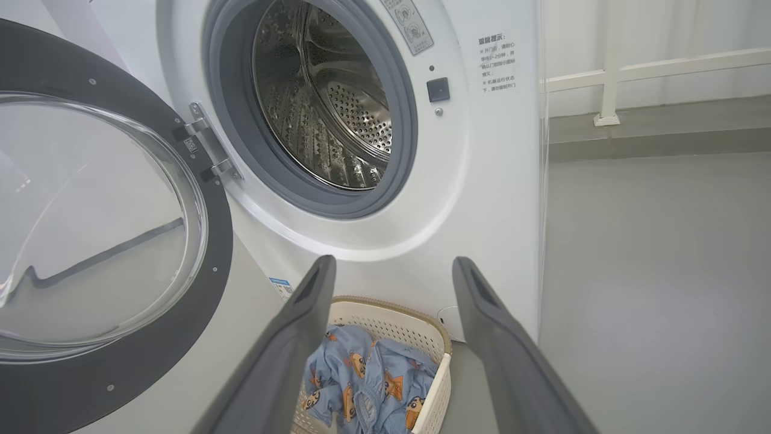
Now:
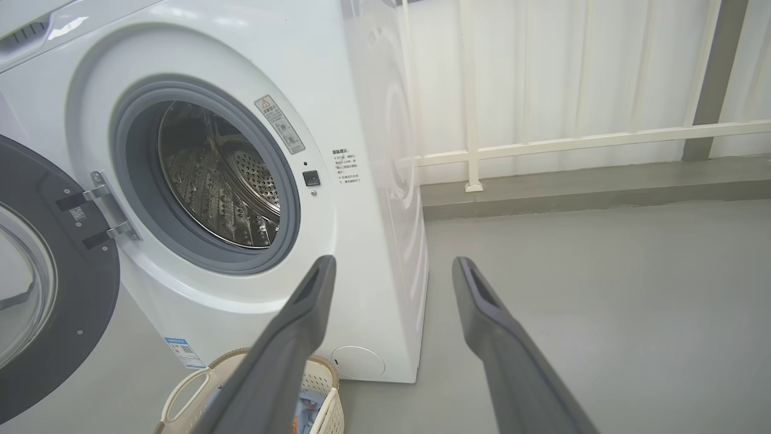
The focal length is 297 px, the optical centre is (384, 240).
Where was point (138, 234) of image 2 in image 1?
[239, 173]
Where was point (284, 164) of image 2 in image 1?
[401, 72]
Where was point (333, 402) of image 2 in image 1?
[446, 368]
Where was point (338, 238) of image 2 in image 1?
[466, 173]
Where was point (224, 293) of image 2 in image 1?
[324, 238]
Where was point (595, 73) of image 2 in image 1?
out of view
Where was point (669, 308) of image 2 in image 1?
out of view
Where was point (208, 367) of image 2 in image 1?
hidden
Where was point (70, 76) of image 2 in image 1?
out of view
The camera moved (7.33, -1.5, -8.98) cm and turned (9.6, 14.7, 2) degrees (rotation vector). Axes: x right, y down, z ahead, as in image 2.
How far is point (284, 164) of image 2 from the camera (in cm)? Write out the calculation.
Same point in image 1: (401, 72)
Lens distortion: small
Corrected for the turn = (401, 72) rotated by (-9.6, -14.7, -2) degrees = (321, 131)
Shift in x = 321 − 284 = 37 px
Pixels from centre = 321 − 384 = -63 px
Depth = (focal length × move right − pixels from centre × move ahead) / shift = (297 × 7.33 − (-63) × (-8.98)) / 37 = (2177.01 − 565.74) / 37 = 1611.27 / 37 = 43.5 cm
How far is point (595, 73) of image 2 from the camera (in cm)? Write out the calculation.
Same point in image 1: out of view, so can't triangulate
Depth by eye ≈ 102.8 cm
